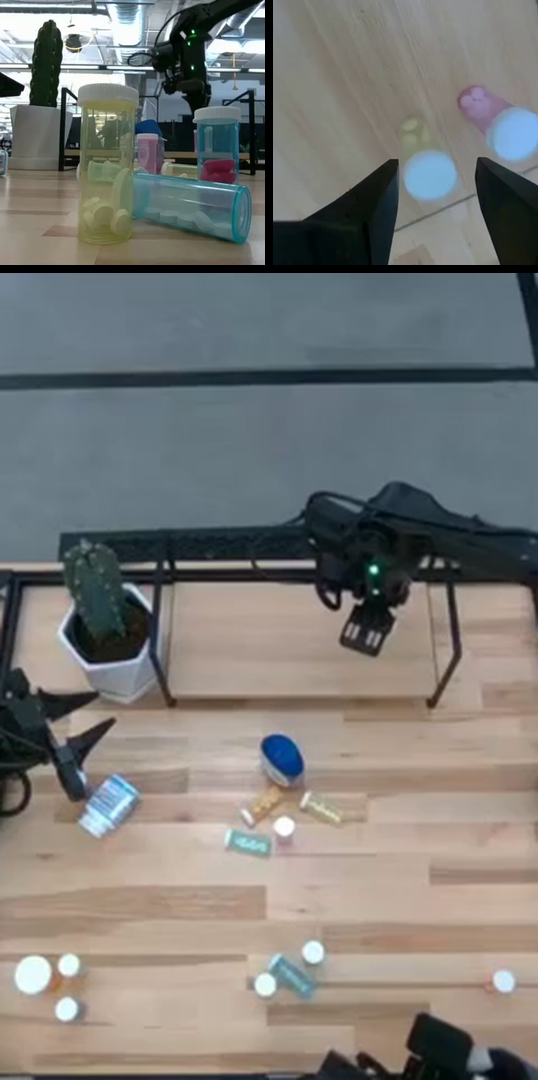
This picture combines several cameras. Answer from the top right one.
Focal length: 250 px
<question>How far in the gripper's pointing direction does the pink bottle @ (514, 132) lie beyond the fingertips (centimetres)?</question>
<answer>1.6 cm.</answer>
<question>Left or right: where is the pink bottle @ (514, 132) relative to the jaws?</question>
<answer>Right.</answer>
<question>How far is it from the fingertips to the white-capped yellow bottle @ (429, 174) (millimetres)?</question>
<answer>15 mm.</answer>
